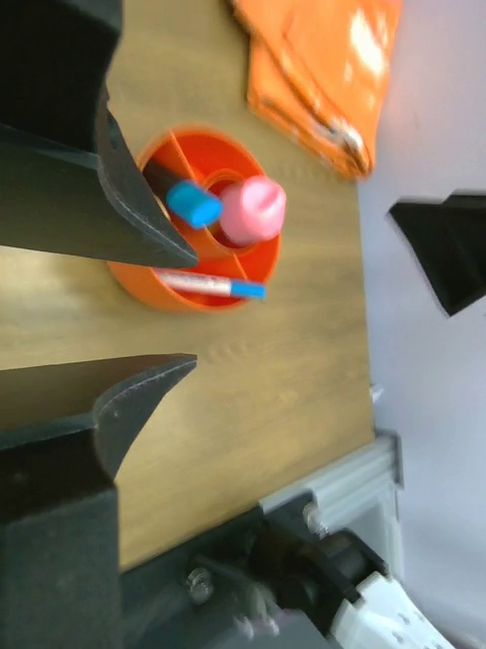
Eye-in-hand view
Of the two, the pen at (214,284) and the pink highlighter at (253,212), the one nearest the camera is the pink highlighter.
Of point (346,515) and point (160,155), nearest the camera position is point (160,155).
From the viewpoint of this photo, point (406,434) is 0.658 metres away.
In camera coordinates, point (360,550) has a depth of 0.392 metres.
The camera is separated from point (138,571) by 0.384 metres.
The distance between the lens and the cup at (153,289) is 0.313 metres.
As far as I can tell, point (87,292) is 0.350 metres from the camera.
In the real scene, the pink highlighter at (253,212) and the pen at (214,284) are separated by 0.082 metres, point to point.
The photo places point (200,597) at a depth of 0.419 metres.
